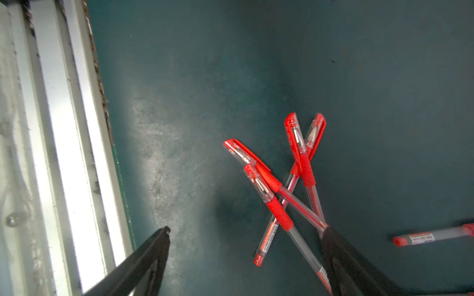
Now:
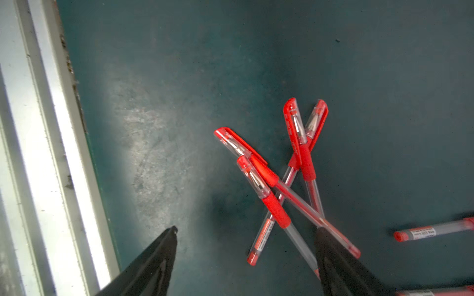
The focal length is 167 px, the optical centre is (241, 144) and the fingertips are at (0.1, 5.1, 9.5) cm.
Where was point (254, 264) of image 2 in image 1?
[260, 265]
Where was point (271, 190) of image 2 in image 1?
[275, 195]
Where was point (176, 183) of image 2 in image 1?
[189, 188]
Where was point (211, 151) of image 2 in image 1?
[220, 160]
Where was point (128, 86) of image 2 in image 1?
[149, 104]
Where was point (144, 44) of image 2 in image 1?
[163, 67]
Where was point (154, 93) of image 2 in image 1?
[171, 109]
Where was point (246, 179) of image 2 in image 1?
[252, 185]
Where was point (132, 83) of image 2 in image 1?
[153, 101]
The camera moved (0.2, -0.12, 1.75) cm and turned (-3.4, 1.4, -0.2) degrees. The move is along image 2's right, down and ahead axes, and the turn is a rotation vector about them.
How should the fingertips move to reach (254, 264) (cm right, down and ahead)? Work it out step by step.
Same point in image 1: (260, 265)
Lens distortion: small
Corrected for the turn = (260, 265) rotated by (3.4, -1.4, 0.2) degrees = (255, 250)
Shift in y = 250 - 264 = -14 px
Pixels from centre = 250 - 144 = 106 px
Depth = (focal length * move down - pixels from centre * move ahead) / shift = (167 * (-0.12) - 106 * 1.75) / (-14) = (-20.04 - 185.5) / (-14) = -205.54 / (-14) = 14.7 cm
Right of the camera ≈ 1.1 cm
Down from the camera ≈ 9.9 cm
From the fingertips = (right, down, depth) - fingertips = (1.1, 9.9, 14.7) - (0.1, 5.1, 9.5) = (1.0, 4.8, 5.2) cm
Would the fingertips close on that exact spot? no
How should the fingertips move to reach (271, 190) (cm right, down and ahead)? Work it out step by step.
Same point in image 1: (275, 195)
Lens distortion: small
Corrected for the turn = (275, 195) rotated by (3.4, -1.4, 0.2) degrees = (270, 184)
Shift in y = 184 - 190 = -6 px, too small to triangulate
Estimated depth ≈ 15.1 cm
Right of the camera ≈ 2.7 cm
Down from the camera ≈ 3.9 cm
From the fingertips = (right, down, depth) - fingertips = (2.7, 3.9, 15.1) - (0.1, 5.1, 9.5) = (2.6, -1.2, 5.6) cm
Would the fingertips close on that exact spot? no
